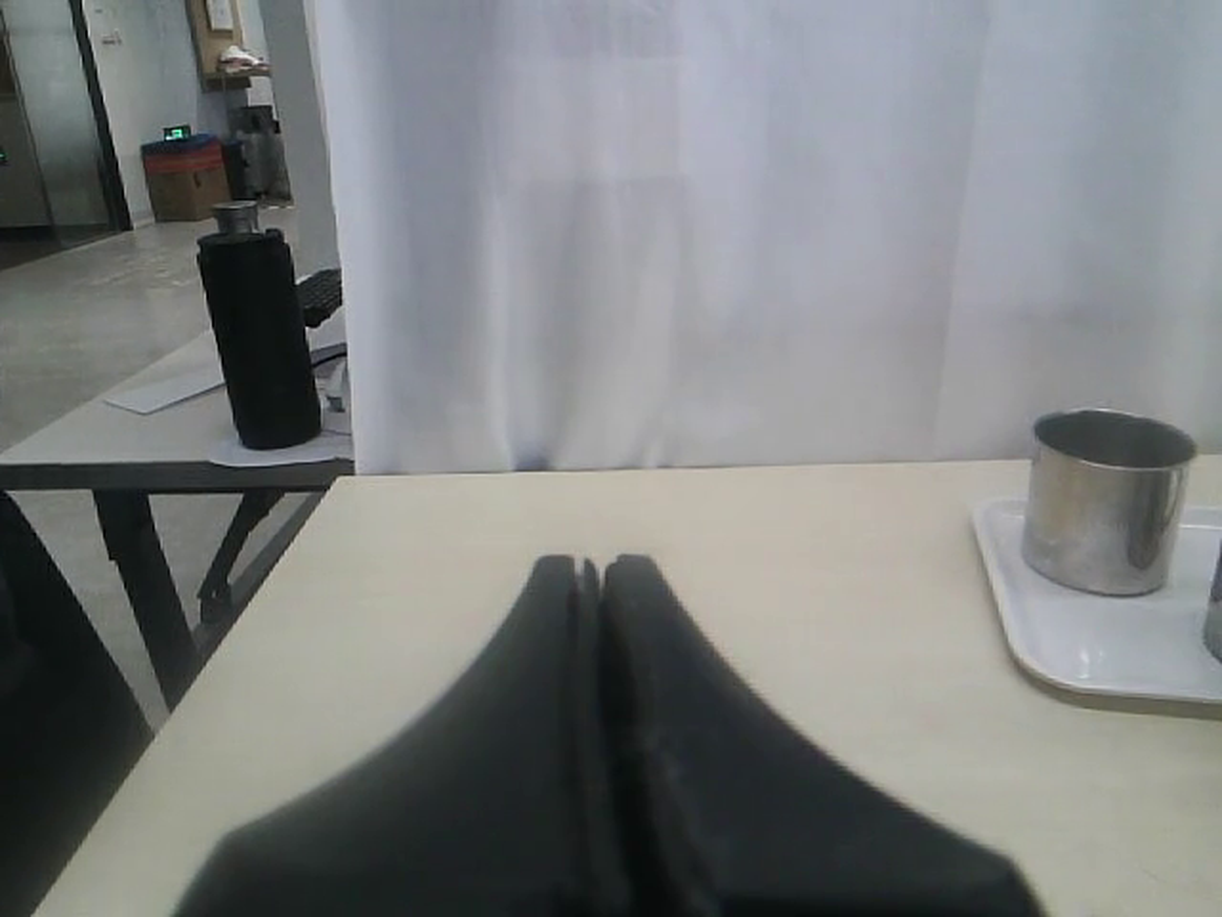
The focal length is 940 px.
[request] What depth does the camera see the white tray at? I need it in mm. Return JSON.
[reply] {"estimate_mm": 483}
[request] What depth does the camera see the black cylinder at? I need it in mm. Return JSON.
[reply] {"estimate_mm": 749}
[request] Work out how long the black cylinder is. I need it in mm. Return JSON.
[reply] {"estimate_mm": 177}
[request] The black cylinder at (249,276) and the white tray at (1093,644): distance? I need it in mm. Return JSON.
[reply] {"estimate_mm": 636}
